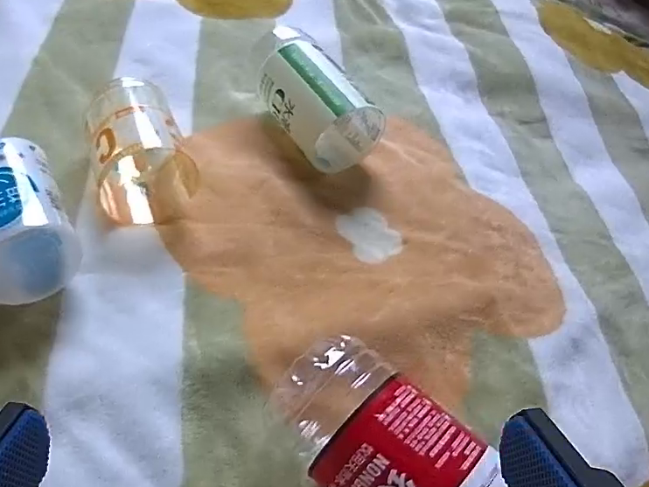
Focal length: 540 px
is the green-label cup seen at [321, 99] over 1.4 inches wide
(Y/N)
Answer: Y
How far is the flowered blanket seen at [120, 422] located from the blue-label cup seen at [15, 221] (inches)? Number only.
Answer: 4.2
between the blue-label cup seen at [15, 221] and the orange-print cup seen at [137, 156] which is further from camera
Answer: orange-print cup
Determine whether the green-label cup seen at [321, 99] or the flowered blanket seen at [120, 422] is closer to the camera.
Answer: flowered blanket
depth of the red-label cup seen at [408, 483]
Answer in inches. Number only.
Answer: 7.6
